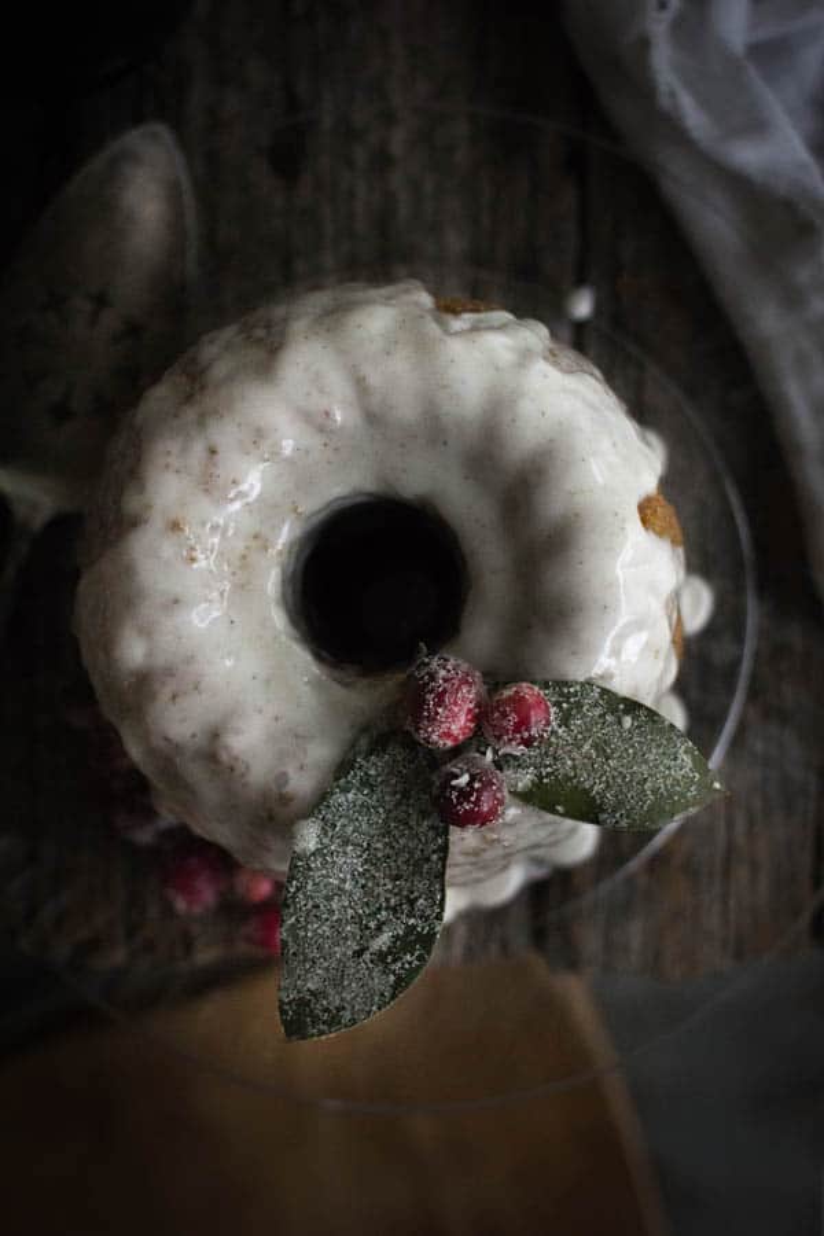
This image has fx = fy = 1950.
Measured end to end, the green leaf seen at [363, 890] is approximately 65 millimeters.
The green leaf seen at [363, 890] is approximately 34 millimeters in width.
Judging by eye, the green leaf seen at [363, 890] is 412 millimeters from the camera.
Side to side, the width of the cake hole is about 43 millimeters.
The estimated width of the sugared cranberry seen at [444, 701] is 15 millimeters.
From where the picture was taken, the sugared cranberry seen at [444, 701] is about 399 millimeters away.
